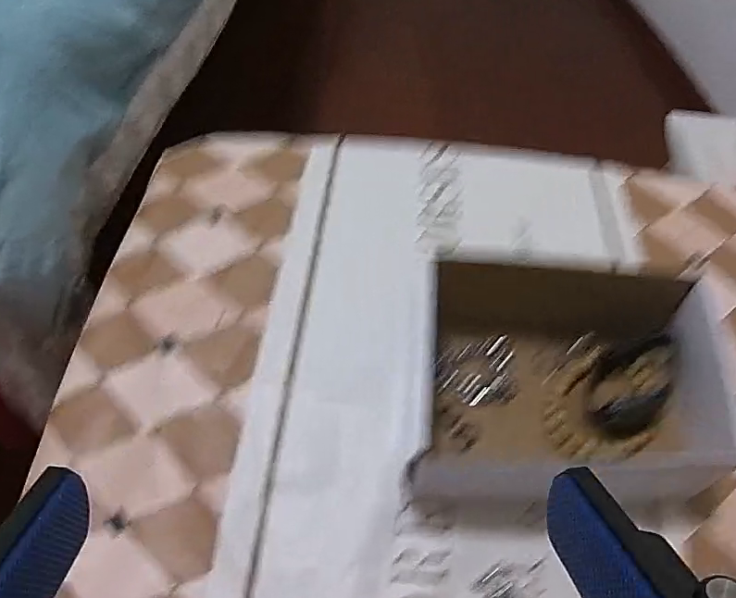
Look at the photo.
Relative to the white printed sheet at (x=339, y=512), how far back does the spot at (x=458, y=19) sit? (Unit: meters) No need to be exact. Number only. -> 1.23
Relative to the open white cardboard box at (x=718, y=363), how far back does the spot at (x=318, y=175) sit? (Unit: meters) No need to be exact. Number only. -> 0.17
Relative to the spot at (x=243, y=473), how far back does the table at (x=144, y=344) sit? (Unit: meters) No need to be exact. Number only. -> 0.05
